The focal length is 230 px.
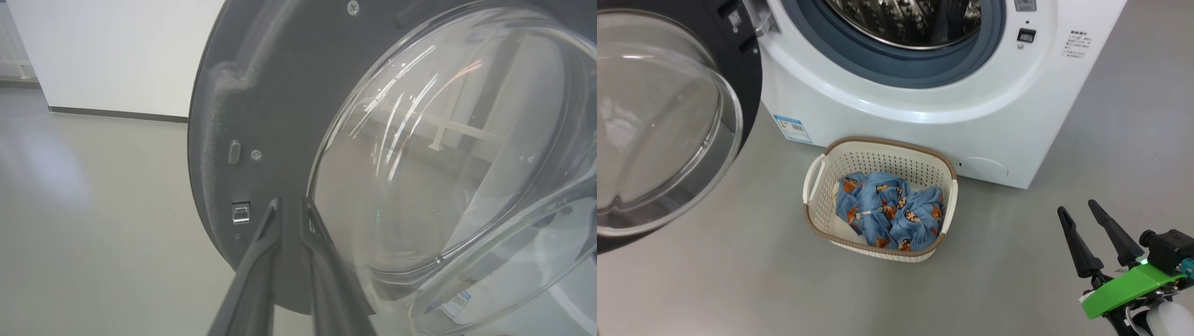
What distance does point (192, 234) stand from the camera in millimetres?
672

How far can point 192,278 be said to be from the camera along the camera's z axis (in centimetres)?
55.7
